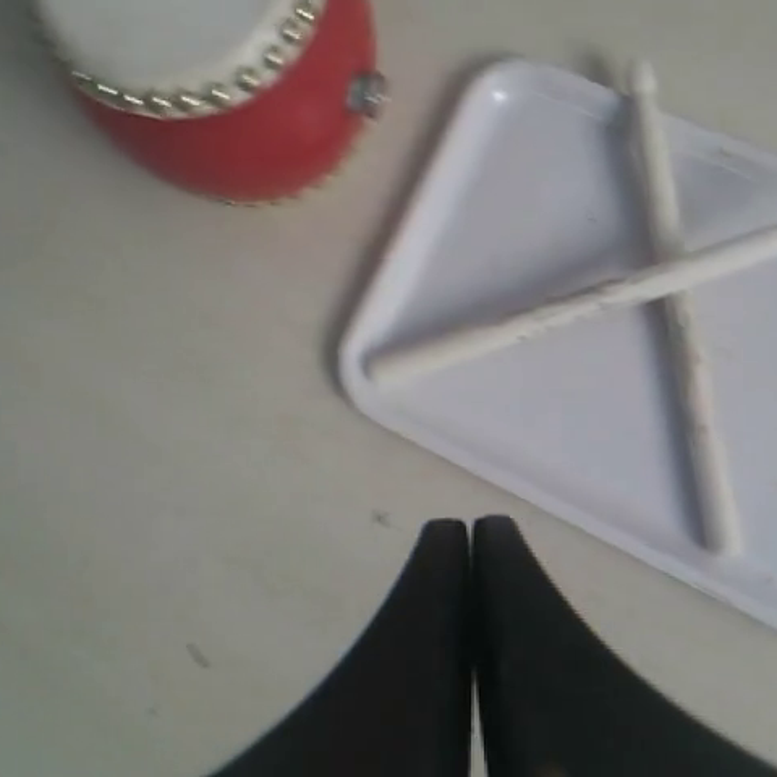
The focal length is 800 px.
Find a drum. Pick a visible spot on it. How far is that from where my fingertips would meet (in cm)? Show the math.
Where the fingertips would meet: at (465, 580), depth ≈ 12.0 cm
Drum: at (240, 97), depth ≈ 31.4 cm
Ahead = object depth - fingertip depth = 31.4 - 12.0 = 19.4 cm
Right of the fingertips ≈ -8.6 cm
Down from the fingertips ≈ -13.5 cm
Distance = √(ahead² + right² + down²) = √(19.4² + (-8.6)² + (-13.5)²) = 25.2 cm
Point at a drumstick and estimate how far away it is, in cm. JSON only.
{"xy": [682, 274], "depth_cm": 35.3}
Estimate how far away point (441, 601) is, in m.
0.091
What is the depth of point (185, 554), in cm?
38.7
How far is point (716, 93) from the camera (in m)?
0.398
